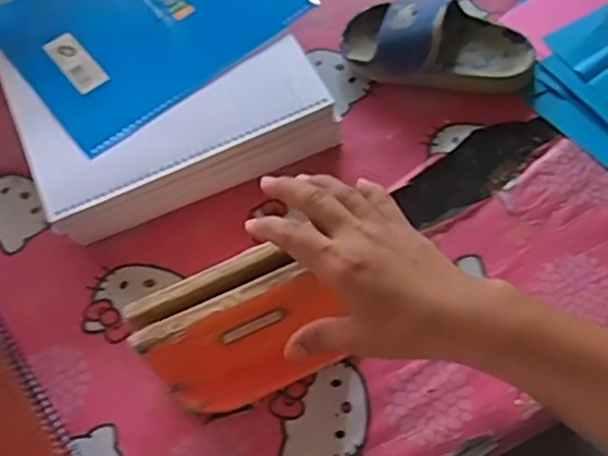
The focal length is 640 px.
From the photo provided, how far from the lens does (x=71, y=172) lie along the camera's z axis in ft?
1.735

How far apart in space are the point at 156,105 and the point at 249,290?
0.227 m

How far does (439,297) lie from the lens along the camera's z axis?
1.165 ft

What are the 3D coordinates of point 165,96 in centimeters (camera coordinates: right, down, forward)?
(-12.1, -11.4, 56.5)

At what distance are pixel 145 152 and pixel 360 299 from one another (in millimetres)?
264

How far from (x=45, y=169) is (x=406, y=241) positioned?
0.316m

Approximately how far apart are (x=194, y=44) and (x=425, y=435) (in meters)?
0.391

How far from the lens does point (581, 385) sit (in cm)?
33.6

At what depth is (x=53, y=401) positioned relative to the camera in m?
0.497

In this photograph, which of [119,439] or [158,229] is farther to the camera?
[158,229]

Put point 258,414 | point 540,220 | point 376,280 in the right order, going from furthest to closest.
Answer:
1. point 540,220
2. point 258,414
3. point 376,280

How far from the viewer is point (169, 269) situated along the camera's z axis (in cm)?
54.8

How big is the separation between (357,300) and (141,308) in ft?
0.486

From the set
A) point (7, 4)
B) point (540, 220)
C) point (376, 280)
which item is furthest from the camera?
point (7, 4)

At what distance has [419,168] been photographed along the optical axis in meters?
0.577

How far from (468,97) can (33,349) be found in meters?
0.441

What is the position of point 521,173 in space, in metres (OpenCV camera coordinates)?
(0.192, -0.047, 0.572)

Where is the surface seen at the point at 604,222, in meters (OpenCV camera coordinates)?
(0.253, -0.004, 0.546)

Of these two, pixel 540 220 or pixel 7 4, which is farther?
pixel 7 4

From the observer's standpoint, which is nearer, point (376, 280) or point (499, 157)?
point (376, 280)

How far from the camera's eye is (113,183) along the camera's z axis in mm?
533

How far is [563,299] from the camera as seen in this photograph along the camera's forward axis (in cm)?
51.7

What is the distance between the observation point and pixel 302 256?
375 millimetres
